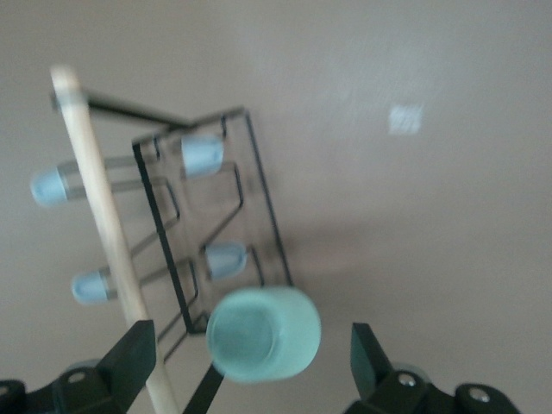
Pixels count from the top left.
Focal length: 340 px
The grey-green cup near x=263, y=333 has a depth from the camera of 232 millimetres.
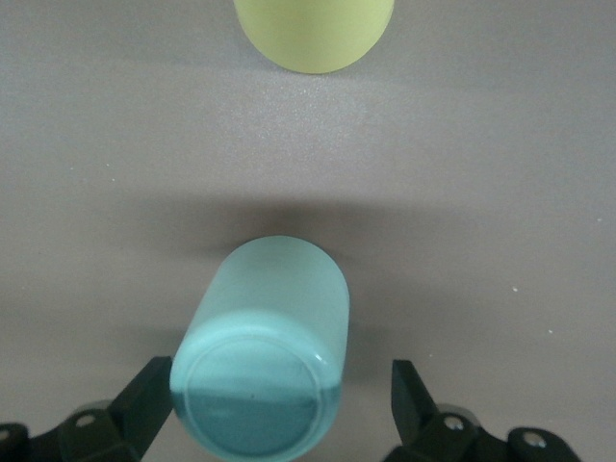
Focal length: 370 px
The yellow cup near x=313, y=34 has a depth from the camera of 140 millimetres.
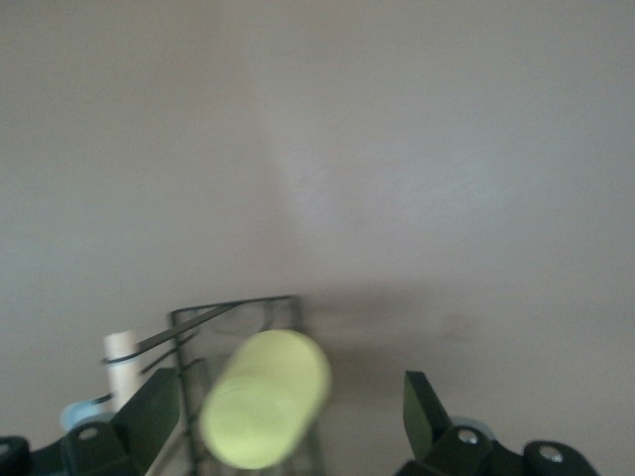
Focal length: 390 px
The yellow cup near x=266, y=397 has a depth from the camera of 206 millimetres.
